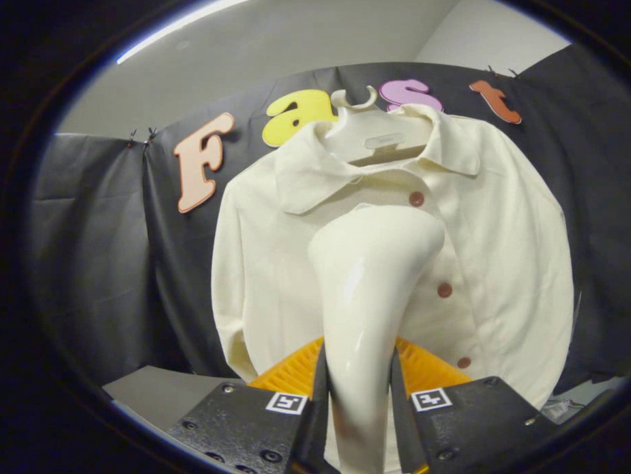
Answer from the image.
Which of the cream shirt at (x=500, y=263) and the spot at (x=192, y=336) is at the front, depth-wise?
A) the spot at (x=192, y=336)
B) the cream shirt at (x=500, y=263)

B

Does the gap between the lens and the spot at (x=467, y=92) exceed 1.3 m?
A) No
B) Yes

A

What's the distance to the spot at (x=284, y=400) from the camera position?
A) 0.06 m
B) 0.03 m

A

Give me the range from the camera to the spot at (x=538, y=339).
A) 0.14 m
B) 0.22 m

A

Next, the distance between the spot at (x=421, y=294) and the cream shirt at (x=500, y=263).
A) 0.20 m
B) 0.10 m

B

